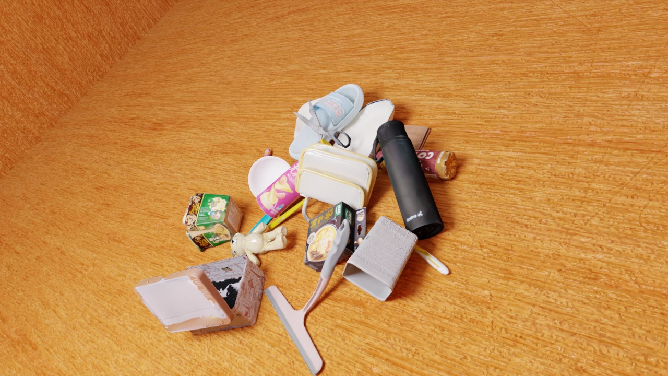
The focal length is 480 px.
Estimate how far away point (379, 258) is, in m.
0.81
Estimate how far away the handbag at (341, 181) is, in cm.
102.0
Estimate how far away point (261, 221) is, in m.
1.14
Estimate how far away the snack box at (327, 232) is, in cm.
97.1
